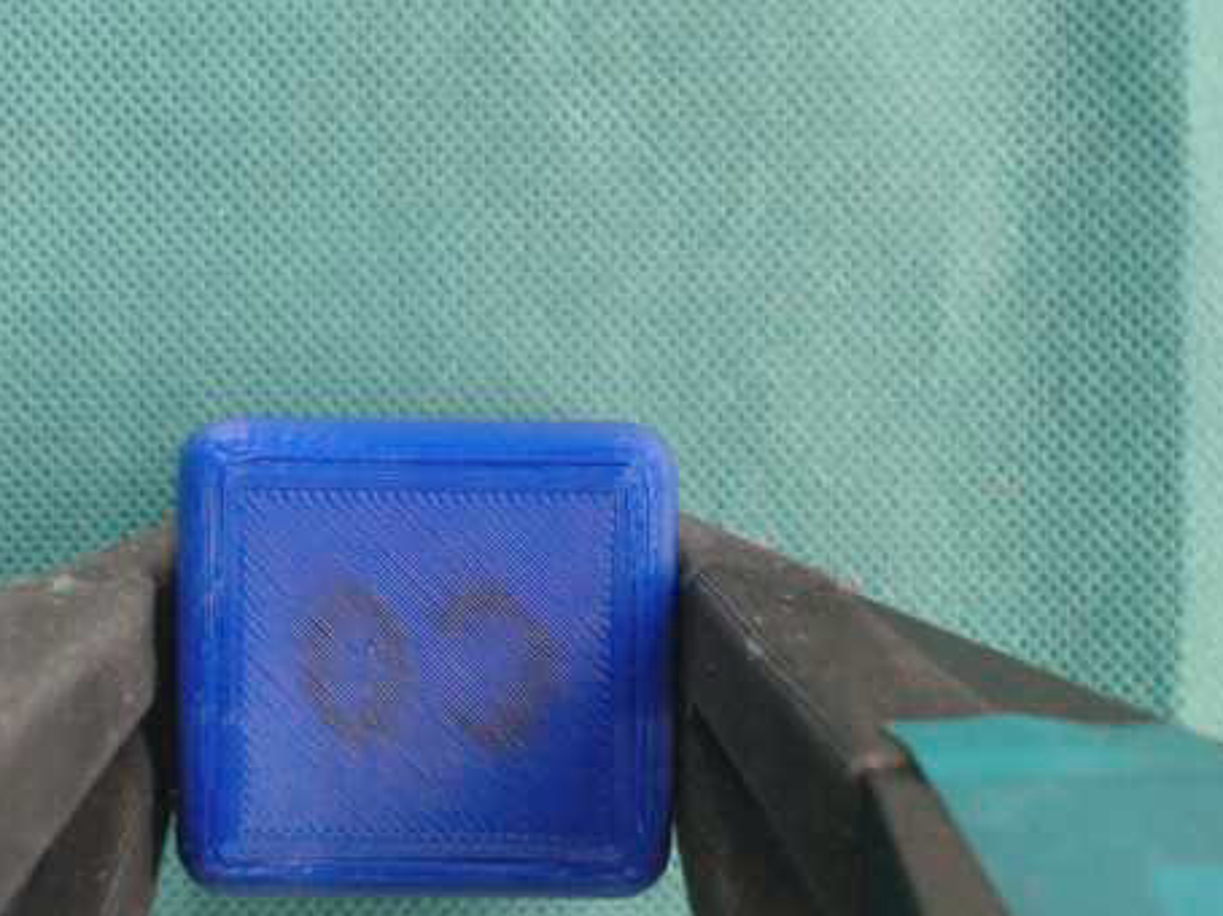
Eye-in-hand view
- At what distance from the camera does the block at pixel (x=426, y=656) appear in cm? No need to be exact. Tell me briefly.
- I'd say 14 centimeters.
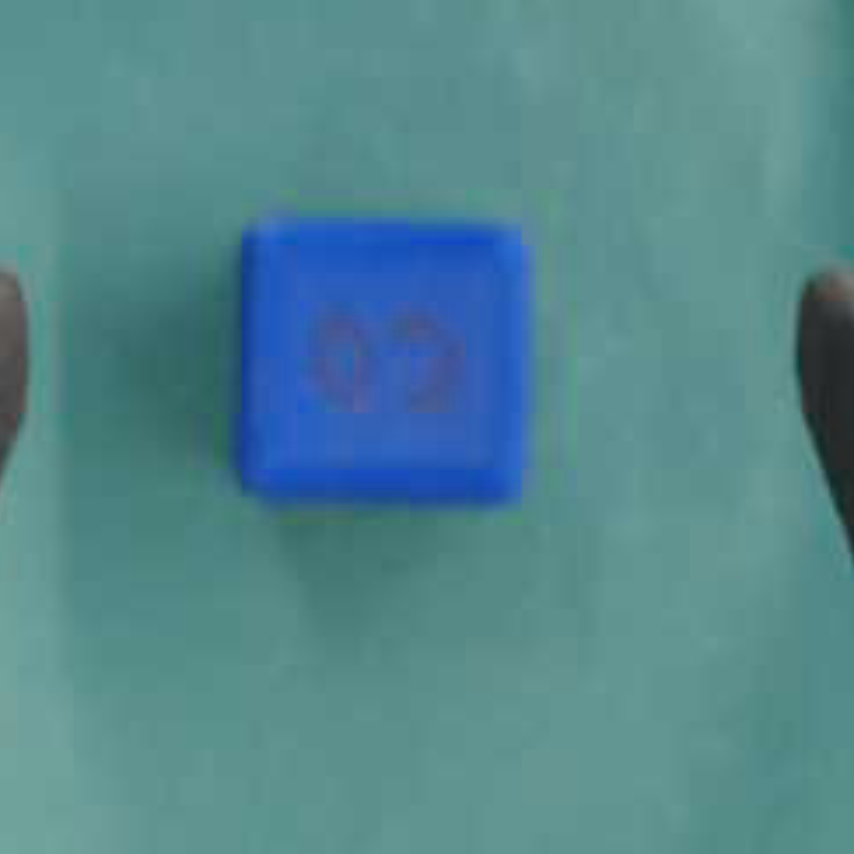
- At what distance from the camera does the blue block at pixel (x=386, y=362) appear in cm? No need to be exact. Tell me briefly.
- I'd say 30 centimeters.
